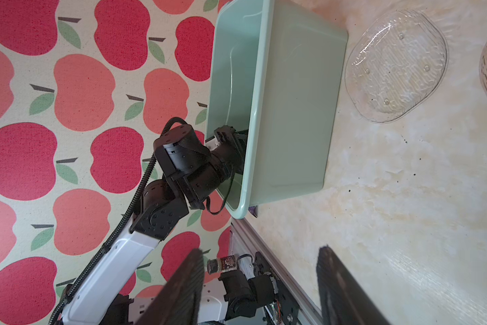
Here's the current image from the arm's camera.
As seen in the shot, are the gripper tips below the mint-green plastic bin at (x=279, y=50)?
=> Yes.
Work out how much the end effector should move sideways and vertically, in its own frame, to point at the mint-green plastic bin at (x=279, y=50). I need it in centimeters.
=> Go 3.4 cm to the right and 3.5 cm up.
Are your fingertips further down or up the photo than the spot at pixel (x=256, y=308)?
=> The fingertips are further up in the photo.
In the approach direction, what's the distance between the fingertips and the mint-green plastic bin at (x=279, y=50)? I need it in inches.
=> It's 11.5 in.
